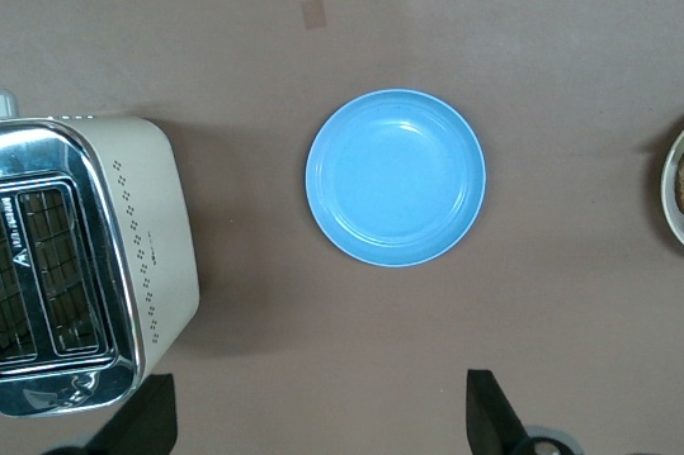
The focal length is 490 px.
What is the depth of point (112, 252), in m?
0.393
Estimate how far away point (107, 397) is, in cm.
41.5
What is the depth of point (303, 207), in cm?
56.9
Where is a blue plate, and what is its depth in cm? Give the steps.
Position in the image: (395, 165)
Opposite edges: (331, 241), (459, 114)
Apparent size = sqrt((459 - 331)**2 + (241 - 114)**2) = 180 px
Physical size ~ 19.8 cm
Depth = focal length * physical size / apparent size = 490 * 19.8 / 180 = 53.9 cm
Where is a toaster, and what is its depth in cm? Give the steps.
Position in the image: (74, 285)
Opposite edges: (72, 117), (72, 411)
Apparent size = 411 - 117 = 294 px
Physical size ~ 24.8 cm
Depth = focal length * physical size / apparent size = 490 * 24.8 / 294 = 41.3 cm
